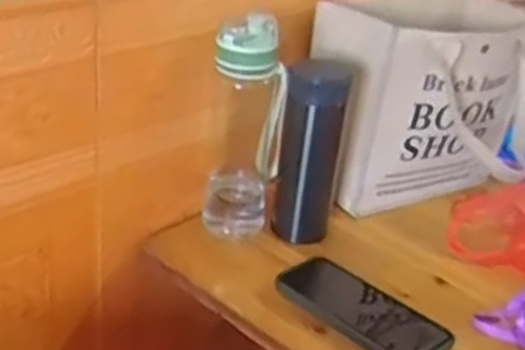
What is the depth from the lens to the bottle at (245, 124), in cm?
77.4
